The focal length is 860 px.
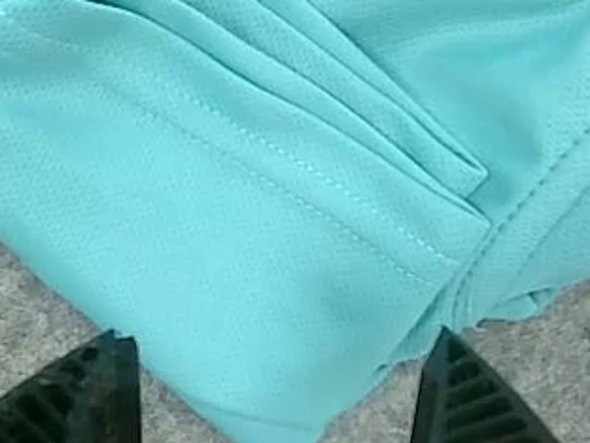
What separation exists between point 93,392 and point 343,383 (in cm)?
9.8

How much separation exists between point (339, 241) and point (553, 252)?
0.05 metres

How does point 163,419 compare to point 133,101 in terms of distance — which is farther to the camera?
point 163,419

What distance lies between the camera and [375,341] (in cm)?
20.1

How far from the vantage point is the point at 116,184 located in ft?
0.60

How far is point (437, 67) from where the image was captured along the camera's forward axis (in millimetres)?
188

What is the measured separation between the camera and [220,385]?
199 millimetres

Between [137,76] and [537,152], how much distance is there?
0.09 metres

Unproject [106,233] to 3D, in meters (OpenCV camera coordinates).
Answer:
(-0.041, 0.003, 0.186)

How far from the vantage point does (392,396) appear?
9.02 inches

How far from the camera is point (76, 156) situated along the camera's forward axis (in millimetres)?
179

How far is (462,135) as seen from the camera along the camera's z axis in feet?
0.63

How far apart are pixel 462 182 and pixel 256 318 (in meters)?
0.05

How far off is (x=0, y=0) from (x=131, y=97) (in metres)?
0.03

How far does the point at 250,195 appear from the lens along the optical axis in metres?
0.19

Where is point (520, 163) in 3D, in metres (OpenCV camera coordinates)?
(0.048, -0.012, 0.194)

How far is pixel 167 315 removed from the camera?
0.19 meters

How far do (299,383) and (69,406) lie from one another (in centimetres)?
9.6

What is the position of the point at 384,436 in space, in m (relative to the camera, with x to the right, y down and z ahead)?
(0.024, 0.057, 0.233)
